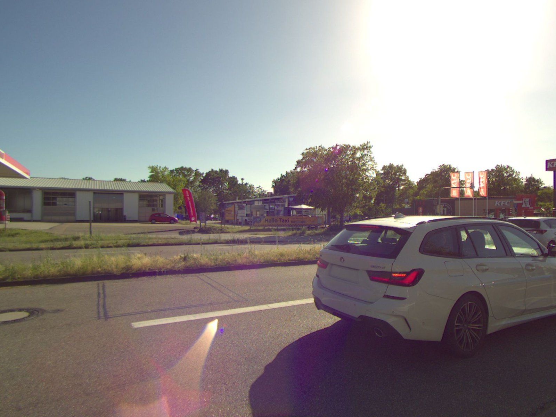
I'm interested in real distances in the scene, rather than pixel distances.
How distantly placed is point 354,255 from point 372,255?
0.21m

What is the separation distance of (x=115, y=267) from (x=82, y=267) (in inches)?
25.8

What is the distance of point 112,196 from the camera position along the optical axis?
172 feet

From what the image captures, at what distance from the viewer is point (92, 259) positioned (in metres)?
8.11

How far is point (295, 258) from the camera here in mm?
9888

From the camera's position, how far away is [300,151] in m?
34.9

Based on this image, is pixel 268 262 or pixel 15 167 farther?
pixel 15 167

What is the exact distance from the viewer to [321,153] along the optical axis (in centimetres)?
3236

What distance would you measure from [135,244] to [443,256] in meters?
18.4

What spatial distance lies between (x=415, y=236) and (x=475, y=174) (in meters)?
60.6

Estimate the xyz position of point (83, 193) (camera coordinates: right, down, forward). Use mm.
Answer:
(-27694, -2115, 50466)

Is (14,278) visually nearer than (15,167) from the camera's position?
Yes

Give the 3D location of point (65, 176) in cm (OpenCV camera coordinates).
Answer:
(-3441, -496, 5757)

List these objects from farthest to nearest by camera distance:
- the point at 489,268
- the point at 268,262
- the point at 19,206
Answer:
the point at 19,206
the point at 268,262
the point at 489,268

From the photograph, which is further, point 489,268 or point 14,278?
point 14,278

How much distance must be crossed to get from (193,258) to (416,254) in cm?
646

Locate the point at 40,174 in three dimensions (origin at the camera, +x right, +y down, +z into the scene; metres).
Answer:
(-37.62, -5.11, 56.43)

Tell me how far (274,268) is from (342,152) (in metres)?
25.9

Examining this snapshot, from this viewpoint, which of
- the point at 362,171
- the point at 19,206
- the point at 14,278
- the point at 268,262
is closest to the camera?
the point at 14,278

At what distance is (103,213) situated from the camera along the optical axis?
52.3 m

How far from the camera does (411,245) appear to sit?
345cm

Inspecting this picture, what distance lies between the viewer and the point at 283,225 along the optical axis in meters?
34.8

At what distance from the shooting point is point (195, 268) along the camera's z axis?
8.47m
